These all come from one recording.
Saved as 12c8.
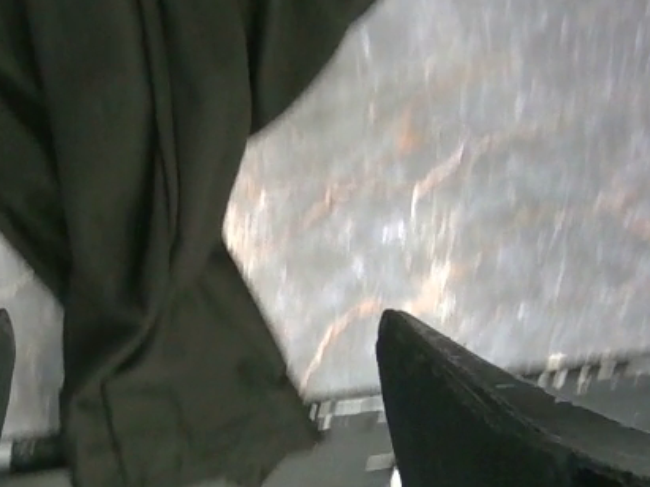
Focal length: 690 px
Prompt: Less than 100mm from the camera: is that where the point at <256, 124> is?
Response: no

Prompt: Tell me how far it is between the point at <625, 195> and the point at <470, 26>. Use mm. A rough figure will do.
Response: 141

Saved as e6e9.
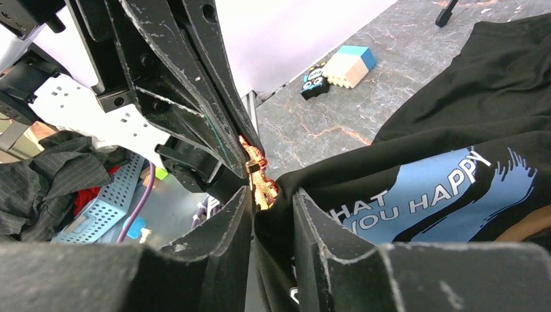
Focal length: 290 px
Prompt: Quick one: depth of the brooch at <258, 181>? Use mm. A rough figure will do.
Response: 138

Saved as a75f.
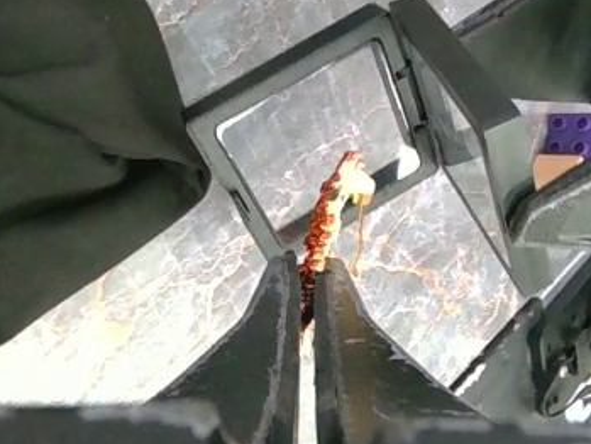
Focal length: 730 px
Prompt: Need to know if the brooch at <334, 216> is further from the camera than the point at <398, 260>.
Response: no

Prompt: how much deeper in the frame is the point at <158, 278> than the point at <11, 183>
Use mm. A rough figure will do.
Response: 69

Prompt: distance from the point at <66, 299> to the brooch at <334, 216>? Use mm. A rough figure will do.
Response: 107

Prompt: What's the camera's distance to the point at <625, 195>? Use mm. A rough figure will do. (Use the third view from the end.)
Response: 413

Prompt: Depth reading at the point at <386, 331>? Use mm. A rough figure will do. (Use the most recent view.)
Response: 354

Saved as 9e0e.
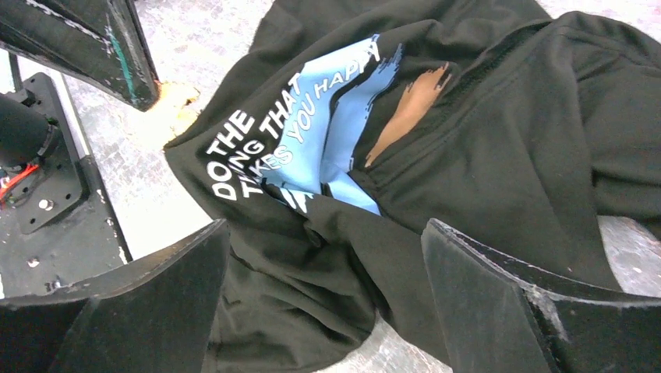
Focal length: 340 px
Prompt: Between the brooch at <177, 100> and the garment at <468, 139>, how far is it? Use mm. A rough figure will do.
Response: 188

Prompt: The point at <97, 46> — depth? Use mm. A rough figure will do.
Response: 152

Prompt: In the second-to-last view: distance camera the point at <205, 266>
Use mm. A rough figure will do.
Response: 269

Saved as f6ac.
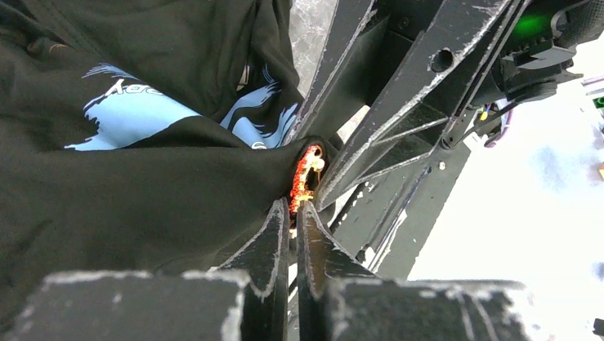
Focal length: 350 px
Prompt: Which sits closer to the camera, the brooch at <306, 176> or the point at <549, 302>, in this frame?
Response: brooch at <306, 176>

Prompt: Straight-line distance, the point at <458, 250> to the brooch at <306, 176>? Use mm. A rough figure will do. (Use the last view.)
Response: 394

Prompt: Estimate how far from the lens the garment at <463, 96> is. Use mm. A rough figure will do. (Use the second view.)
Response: 321

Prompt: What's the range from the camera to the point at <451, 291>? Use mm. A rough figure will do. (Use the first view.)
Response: 384

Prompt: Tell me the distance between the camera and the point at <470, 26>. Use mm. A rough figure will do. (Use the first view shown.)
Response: 344

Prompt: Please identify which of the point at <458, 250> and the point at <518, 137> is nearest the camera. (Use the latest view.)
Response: point at <458, 250>

